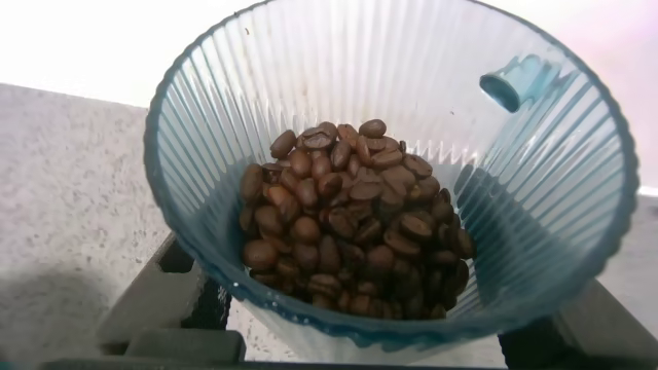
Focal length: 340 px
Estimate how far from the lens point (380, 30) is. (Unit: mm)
122
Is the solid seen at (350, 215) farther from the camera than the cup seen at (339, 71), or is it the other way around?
cup
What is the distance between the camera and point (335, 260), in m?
0.102
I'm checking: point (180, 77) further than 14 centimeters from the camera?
no
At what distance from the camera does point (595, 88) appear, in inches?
3.4
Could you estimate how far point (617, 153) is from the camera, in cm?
7.9
